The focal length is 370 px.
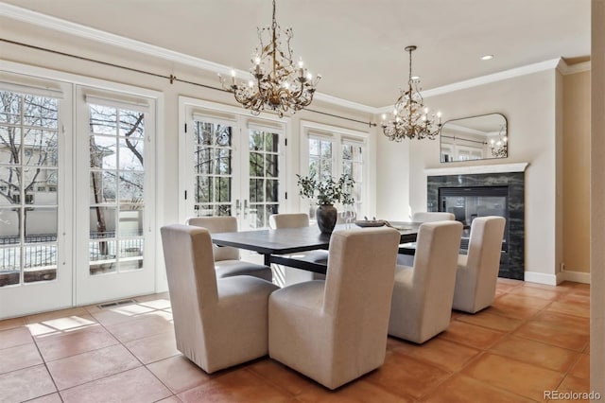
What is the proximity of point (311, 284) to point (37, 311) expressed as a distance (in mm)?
2692

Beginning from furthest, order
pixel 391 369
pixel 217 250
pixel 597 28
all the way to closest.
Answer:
pixel 217 250, pixel 391 369, pixel 597 28

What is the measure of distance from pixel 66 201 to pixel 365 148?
184 inches

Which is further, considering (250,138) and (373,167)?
(373,167)

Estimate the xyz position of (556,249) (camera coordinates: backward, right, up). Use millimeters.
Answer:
(-4523, 3098, -583)

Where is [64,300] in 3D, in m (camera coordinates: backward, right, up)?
(-3.53, -2.26, -0.94)

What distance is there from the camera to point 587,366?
2.30 m

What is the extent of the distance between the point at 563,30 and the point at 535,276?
2.82 m

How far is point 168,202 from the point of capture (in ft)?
13.7

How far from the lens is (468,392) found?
200 cm

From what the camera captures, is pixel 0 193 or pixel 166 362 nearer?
pixel 166 362

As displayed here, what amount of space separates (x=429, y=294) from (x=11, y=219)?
3.57 m

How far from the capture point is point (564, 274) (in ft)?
15.6

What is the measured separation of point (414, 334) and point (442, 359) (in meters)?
0.26

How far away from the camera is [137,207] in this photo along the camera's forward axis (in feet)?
13.1

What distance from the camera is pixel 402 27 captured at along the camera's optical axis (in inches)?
140

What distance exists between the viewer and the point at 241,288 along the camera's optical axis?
2.38 meters

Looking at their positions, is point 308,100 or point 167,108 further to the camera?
point 167,108

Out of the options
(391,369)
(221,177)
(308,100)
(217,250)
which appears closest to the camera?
(391,369)

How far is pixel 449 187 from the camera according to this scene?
5.48 metres

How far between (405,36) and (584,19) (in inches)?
62.8

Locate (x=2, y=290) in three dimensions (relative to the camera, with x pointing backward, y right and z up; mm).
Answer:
(-3211, -2601, -774)

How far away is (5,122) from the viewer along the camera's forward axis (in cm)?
326
